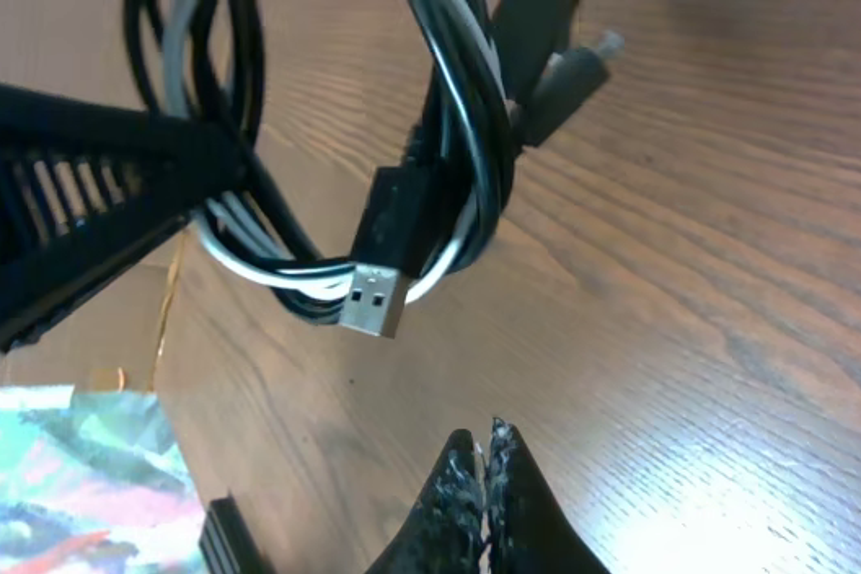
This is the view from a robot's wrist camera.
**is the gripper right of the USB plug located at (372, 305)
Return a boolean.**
true

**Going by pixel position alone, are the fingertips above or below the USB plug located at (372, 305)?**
below

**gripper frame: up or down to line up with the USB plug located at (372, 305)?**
up

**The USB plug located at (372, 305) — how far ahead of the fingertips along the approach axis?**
0.020 metres

